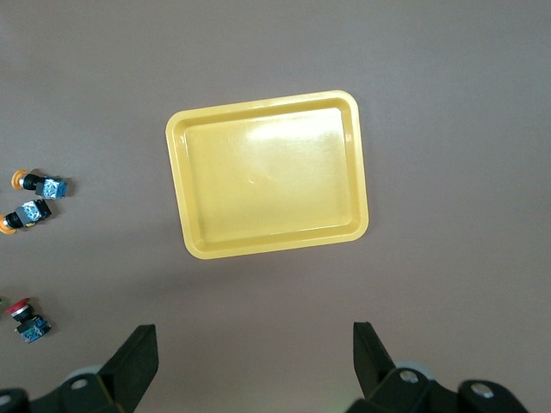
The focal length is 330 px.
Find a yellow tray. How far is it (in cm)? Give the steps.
Position in the image: (268, 184)
Edge pixels: (175, 187), (363, 163)
Apparent span = √((363 - 175)² + (187 - 163)²) = 190 px
Physical span ≈ 33.3 cm
Distance from the camera = focal length × physical span / apparent span = 330 × 33.3 / 190 = 57.8 cm
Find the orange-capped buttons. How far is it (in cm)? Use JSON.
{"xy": [24, 215], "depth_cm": 59.5}
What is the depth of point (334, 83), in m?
0.585
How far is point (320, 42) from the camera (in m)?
0.576
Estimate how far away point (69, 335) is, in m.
0.658
